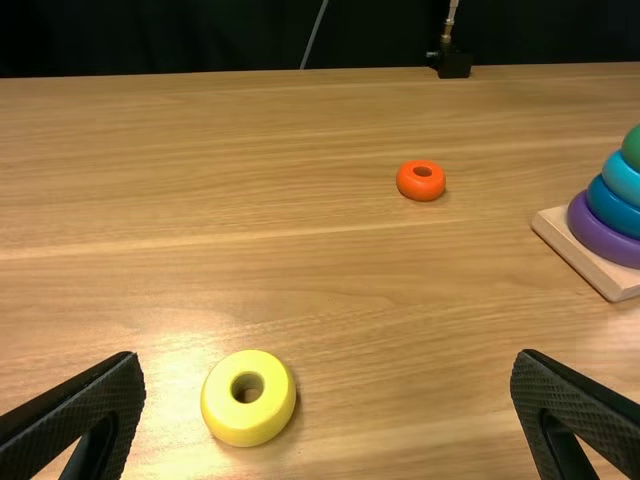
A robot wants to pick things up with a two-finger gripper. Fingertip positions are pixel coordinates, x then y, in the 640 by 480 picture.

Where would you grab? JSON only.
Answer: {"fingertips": [[182, 427], [313, 384]]}

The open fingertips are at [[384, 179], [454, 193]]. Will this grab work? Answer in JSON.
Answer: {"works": true}

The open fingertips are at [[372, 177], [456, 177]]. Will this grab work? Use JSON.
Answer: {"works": true}

